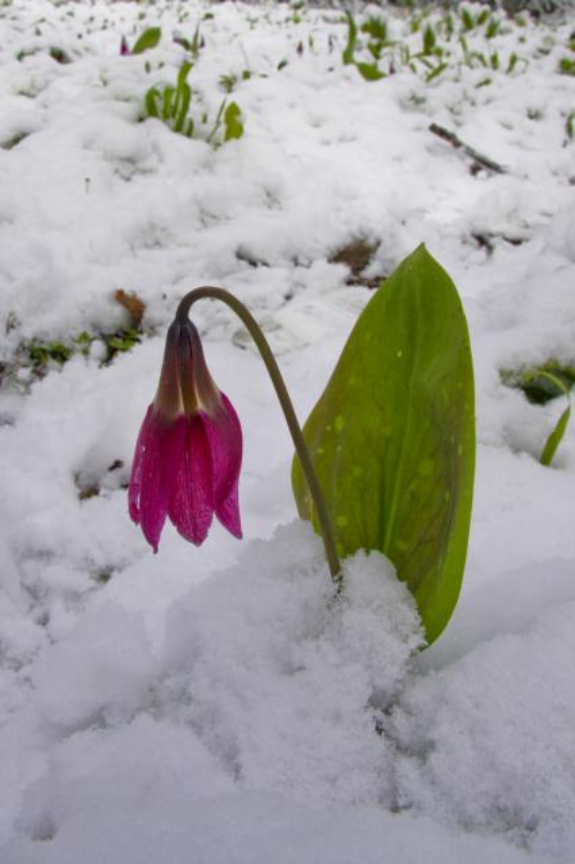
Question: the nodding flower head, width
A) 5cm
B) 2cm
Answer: B)

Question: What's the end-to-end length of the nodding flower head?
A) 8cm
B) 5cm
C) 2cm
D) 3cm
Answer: B)

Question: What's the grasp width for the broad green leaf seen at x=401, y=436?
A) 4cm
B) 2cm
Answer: A)

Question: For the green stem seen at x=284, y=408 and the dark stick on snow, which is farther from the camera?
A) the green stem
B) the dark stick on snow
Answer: B)

